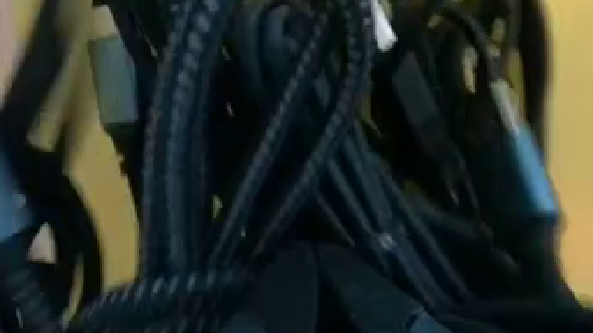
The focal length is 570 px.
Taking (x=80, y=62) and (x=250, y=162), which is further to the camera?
(x=80, y=62)

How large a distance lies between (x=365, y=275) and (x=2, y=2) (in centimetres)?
15.1

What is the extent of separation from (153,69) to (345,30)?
0.128ft

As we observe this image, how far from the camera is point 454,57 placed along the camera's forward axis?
0.143 meters

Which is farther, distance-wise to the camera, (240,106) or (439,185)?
(439,185)

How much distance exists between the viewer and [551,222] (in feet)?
0.421

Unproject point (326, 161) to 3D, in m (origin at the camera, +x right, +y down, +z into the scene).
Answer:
(0.005, -0.001, 0.107)

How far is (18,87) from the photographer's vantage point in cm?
17.9

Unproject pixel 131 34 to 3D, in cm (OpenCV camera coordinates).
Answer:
(-3.4, -2.7, 11.4)

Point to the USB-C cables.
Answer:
[284, 106]

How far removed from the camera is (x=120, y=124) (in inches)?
4.64

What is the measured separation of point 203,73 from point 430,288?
0.198 ft

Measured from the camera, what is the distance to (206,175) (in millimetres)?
104

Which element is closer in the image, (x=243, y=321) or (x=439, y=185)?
(x=243, y=321)

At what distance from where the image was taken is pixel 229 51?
0.354 feet

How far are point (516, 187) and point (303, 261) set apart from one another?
6.1cm

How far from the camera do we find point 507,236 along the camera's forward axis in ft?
0.426

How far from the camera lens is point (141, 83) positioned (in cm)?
11.6
